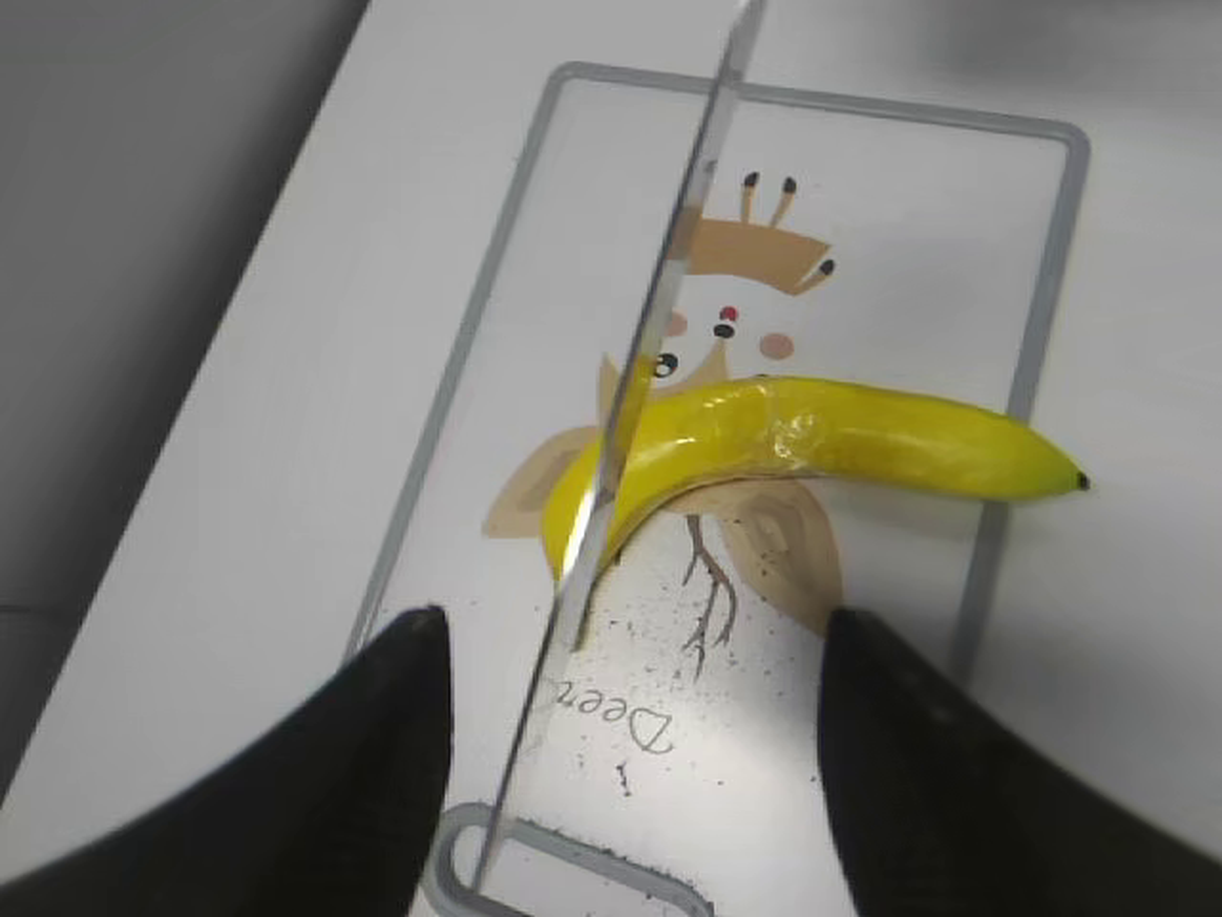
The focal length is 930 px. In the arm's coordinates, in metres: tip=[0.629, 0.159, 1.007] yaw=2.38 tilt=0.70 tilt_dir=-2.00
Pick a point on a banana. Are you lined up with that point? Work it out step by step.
Banana: at (749, 428)
Spot straight below the gripper: (794, 709)
Error right in the image ~ -0.007 m
Error up in the image ~ 0.090 m
Image right, in the arm's axes = (cos(yaw), sin(yaw)) = (cos(2.38), sin(2.38)) = (-0.724, 0.690)
Image up, in the arm's axes = (-sin(yaw), cos(yaw)) = (-0.690, -0.724)
Move = error right * image right + error up * image up = -0.007 * (-0.724, 0.690) + 0.090 * (-0.690, -0.724) = (-0.057, -0.070) m
Goal = tip + move = (0.629, 0.159) + (-0.057, -0.070) = (0.572, 0.089) m
Distance to move = sqrt((-0.057)**2 + (-0.070)**2) = 0.090 m
Lined up (within 0.02 m)? 0.090 >= 0.02, so no
